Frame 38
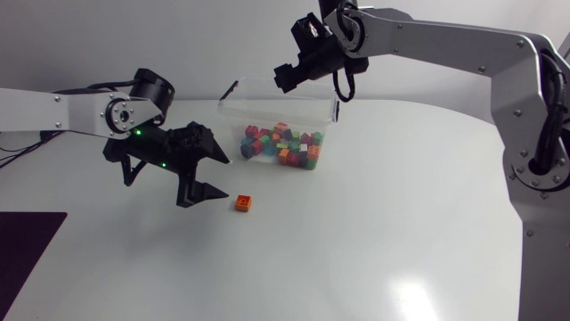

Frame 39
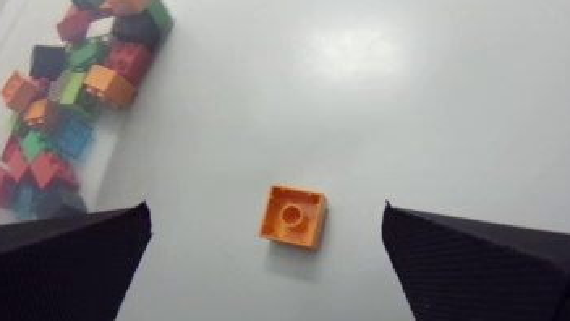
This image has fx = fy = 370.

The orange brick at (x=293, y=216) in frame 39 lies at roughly 21.5cm from the camera.
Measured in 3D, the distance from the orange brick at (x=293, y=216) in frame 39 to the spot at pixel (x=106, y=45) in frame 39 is 18.4cm.
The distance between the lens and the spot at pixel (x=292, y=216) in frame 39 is 21.5cm.
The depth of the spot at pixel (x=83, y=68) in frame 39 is 22.7cm.
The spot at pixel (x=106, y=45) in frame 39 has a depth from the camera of 24.3cm.
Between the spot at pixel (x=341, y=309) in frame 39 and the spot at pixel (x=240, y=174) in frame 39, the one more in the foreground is the spot at pixel (x=341, y=309) in frame 39.
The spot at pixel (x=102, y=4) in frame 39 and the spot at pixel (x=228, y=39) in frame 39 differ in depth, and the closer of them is the spot at pixel (x=102, y=4) in frame 39.
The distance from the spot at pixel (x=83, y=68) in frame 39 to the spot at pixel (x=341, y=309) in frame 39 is 23.3cm.
